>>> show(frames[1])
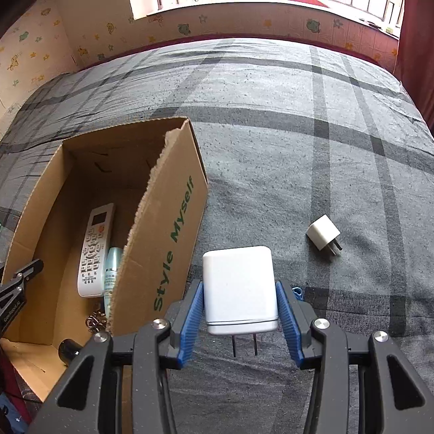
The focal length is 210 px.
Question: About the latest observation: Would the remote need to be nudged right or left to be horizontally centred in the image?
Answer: Right.

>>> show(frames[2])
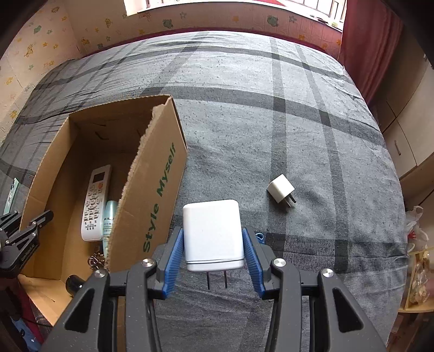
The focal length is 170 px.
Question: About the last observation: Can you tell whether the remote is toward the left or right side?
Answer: Left.

